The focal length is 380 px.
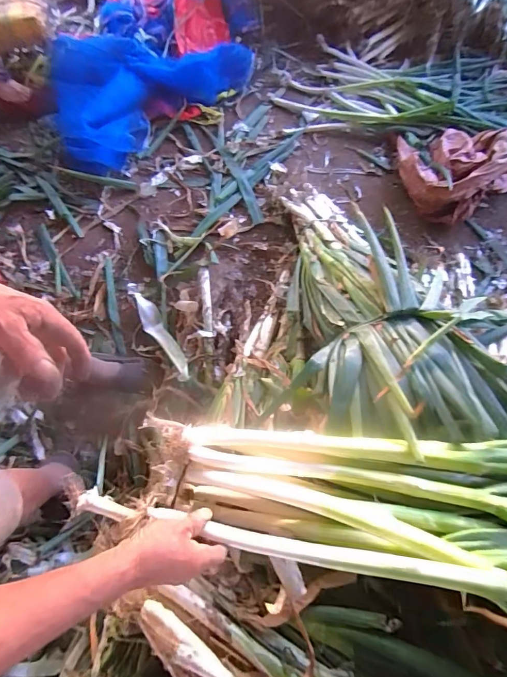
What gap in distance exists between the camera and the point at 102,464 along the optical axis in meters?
1.039

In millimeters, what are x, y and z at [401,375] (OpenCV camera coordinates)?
(252, 61, 634)

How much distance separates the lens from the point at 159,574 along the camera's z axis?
1.402 feet

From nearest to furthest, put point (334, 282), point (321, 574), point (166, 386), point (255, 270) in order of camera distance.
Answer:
point (321, 574) < point (334, 282) < point (166, 386) < point (255, 270)

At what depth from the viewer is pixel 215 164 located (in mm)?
1269

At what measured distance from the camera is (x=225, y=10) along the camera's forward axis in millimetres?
1431

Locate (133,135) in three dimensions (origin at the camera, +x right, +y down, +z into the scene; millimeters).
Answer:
(-401, -687, 1274)

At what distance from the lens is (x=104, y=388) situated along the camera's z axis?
1.053 metres

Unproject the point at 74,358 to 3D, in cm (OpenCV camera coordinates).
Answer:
(-19.1, 2.0, 41.8)

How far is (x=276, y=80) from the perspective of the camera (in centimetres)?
140.4

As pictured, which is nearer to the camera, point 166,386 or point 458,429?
point 458,429

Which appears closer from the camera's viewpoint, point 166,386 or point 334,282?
point 334,282

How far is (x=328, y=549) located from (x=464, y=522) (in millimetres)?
204

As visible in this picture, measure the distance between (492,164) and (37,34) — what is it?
152.4 cm

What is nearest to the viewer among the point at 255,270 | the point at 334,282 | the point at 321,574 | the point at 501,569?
the point at 501,569

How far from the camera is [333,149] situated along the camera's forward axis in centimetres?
129.5

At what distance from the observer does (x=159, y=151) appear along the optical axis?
1.295 metres

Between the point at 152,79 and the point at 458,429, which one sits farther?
the point at 152,79

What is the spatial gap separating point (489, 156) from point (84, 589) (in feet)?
4.418

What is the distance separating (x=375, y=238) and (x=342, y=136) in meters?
0.700

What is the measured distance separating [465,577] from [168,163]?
1319 millimetres

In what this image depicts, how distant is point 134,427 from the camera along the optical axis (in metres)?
1.013

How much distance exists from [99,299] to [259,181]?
2.078 ft
